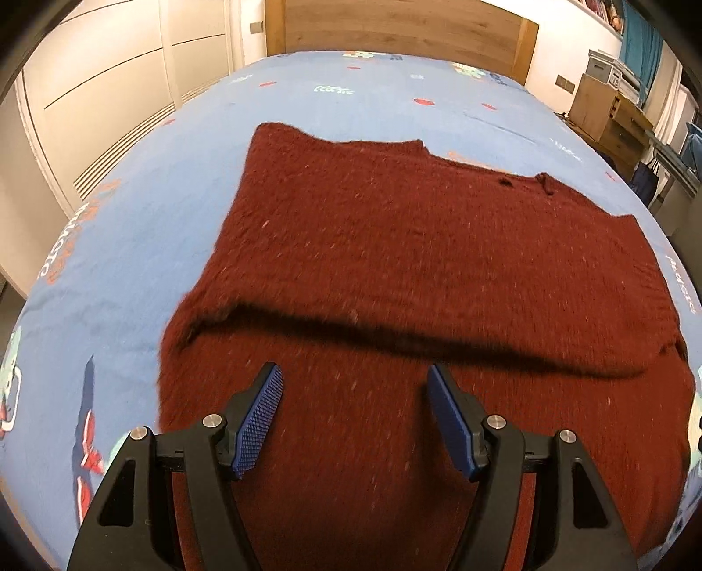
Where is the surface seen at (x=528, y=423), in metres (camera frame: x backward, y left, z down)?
(-0.110, -0.093, 0.068)

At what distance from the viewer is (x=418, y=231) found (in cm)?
15.5

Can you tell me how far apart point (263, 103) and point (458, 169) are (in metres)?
0.408

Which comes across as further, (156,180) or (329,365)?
(156,180)

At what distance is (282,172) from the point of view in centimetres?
16.9

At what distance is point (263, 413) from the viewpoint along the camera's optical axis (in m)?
0.089

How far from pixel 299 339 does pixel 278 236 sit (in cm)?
5.8

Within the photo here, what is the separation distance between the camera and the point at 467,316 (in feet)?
0.427

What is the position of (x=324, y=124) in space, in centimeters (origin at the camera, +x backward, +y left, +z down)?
(-32.2, 4.0, -23.9)

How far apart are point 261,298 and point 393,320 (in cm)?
6.4

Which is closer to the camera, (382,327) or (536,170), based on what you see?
(382,327)

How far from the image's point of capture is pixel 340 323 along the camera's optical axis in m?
0.128

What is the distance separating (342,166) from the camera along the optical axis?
7.19 inches

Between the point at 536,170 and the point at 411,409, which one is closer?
the point at 411,409

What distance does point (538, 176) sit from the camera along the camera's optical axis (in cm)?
24.2

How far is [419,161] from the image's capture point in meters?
0.199

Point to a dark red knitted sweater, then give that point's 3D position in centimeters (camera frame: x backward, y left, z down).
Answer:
(395, 245), at (-14.9, -2.3, -2.8)

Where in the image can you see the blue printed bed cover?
(145, 185)

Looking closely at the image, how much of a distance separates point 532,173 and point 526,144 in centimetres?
14.3
